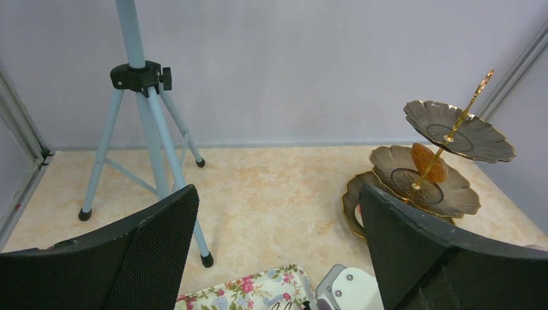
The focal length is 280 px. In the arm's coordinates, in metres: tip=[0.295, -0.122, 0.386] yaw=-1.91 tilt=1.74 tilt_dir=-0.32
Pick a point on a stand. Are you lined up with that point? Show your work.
Stand: at (137, 77)
Spot straight below the gripper: below the image
Error right in the image ~ -0.164 m
Error up in the image ~ 0.218 m
Image right, in the arm's axes = (cos(yaw), sin(yaw)) = (cos(-1.91), sin(-1.91)) = (-0.333, -0.943)
Image up, in the arm's axes = (-sin(yaw), cos(yaw)) = (0.943, -0.333)
Move = error right * image right + error up * image up = -0.164 * (-0.333, -0.943) + 0.218 * (0.943, -0.333) = (0.260, 0.082) m
New position = tip + move = (0.295, -0.122) + (0.260, 0.082) = (0.555, -0.040) m
Length of the move = sqrt(0.260**2 + 0.082**2) = 0.273 m
Lined up (within 0.02 m)? 0.273 >= 0.02, so no
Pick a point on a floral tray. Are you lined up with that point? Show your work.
Floral tray: at (280, 284)
Spot straight below the gripper: below the image
Error right in the image ~ 0.060 m
Error up in the image ~ 0.123 m
Image right, in the arm's axes = (cos(yaw), sin(yaw)) = (cos(-1.91), sin(-1.91)) = (-0.333, -0.943)
Image up, in the arm's axes = (-sin(yaw), cos(yaw)) = (0.943, -0.333)
Move = error right * image right + error up * image up = 0.060 * (-0.333, -0.943) + 0.123 * (0.943, -0.333) = (0.096, -0.098) m
New position = tip + move = (0.295, -0.122) + (0.096, -0.098) = (0.391, -0.220) m
Length of the move = sqrt(0.096**2 + (-0.098)**2) = 0.137 m
Lined up (within 0.02 m)? 0.137 >= 0.02, so no
